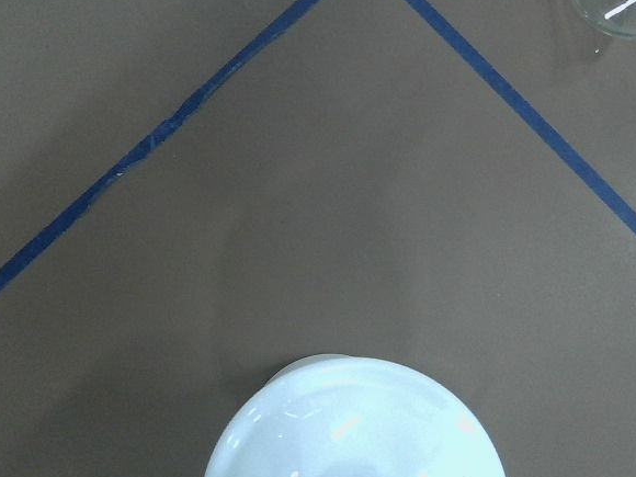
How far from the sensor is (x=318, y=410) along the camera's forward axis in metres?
0.184

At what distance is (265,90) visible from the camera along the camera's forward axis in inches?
12.25

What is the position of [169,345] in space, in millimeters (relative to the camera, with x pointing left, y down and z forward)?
(86, 63, 296)

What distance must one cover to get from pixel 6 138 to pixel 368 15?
230 millimetres

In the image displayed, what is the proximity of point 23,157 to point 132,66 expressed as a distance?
8.4cm

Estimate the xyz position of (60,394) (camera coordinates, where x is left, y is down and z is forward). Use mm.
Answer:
(148, 90, 292)

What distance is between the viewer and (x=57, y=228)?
0.985 ft

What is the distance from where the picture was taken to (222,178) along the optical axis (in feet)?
1.003

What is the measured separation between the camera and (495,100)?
0.314 m

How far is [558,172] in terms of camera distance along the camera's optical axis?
0.311m

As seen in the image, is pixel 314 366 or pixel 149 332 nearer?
pixel 314 366

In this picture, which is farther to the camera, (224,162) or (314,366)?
(224,162)

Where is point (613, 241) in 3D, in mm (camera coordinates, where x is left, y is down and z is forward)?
(-180, 2, 309)

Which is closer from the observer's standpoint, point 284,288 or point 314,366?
point 314,366

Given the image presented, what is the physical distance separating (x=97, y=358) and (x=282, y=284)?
0.377 ft

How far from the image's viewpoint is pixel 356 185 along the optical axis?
0.307 m

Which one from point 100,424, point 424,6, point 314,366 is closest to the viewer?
point 314,366

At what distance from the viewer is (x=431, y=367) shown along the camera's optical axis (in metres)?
0.299

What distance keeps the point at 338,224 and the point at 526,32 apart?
0.168 meters

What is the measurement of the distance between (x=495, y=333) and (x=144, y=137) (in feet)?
0.786

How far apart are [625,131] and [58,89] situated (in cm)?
34.6

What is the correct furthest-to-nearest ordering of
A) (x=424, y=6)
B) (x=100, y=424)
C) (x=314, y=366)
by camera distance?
(x=424, y=6) → (x=100, y=424) → (x=314, y=366)

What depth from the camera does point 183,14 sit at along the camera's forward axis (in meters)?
0.315
